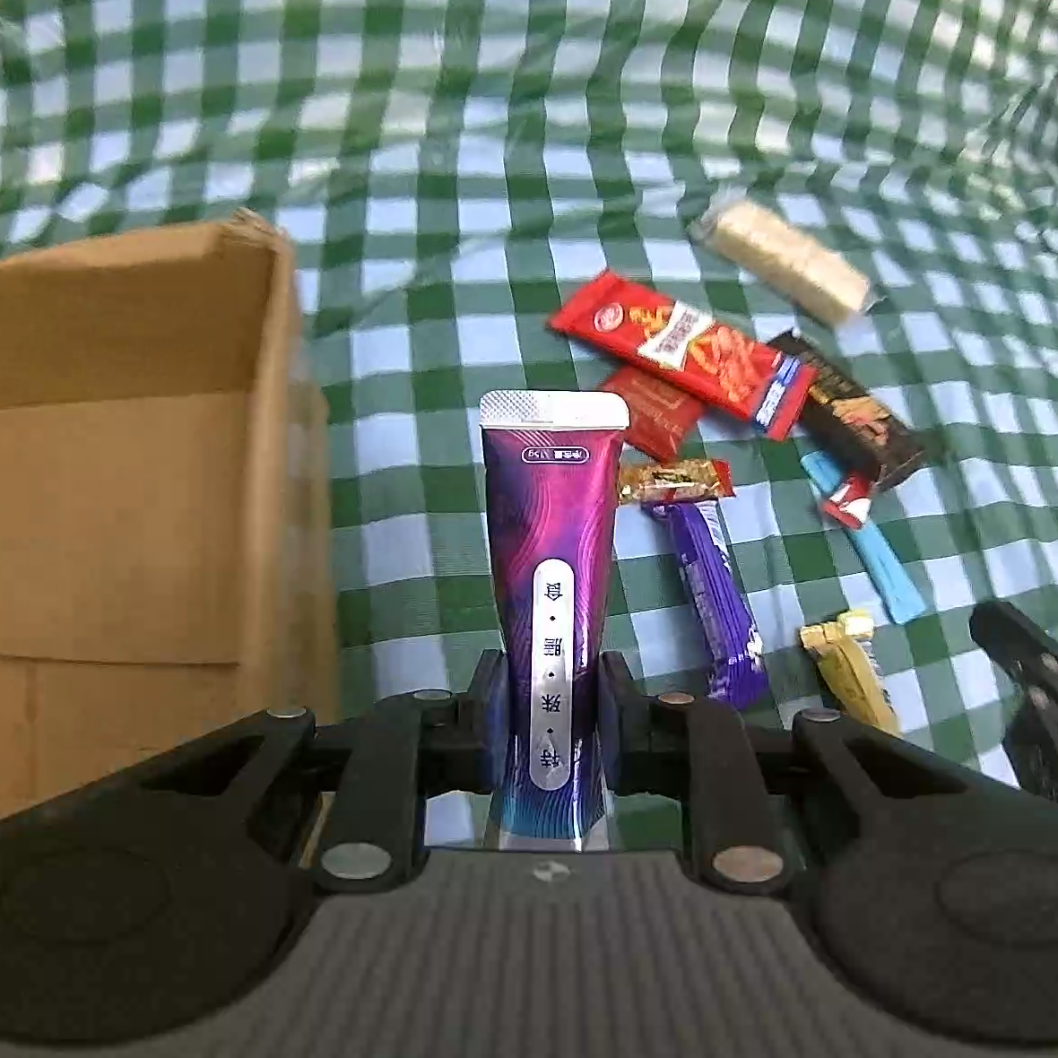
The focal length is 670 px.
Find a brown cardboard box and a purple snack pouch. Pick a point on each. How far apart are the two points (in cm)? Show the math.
Brown cardboard box: pixel (93, 523), depth ≈ 25.1 cm
Purple snack pouch: pixel (732, 636), depth ≈ 27.0 cm
Offset across the image ≈ 28.8 cm
Depth offset = 27.0 − 25.1 = 1.9 cm
Distance = √(offset across the image² + depth offset²) = √(28.8² + 1.9²) = 28.9 cm
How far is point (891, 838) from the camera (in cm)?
5.8
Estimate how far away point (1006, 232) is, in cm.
49.3
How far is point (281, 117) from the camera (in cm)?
38.1
